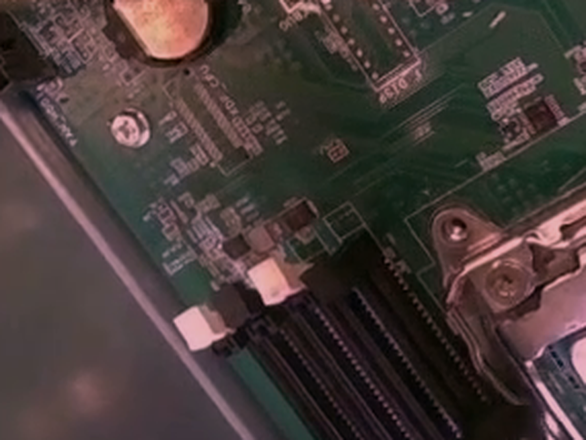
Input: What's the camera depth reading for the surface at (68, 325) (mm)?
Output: 163
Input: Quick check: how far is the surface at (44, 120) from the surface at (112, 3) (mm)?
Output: 34
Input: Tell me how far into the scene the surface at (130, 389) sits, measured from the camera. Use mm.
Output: 166
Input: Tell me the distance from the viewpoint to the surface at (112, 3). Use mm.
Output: 160
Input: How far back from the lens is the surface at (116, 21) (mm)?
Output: 161
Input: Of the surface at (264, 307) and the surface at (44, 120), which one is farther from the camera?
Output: surface at (44, 120)
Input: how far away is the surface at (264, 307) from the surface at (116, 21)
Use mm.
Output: 61
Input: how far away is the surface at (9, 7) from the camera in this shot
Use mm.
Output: 175
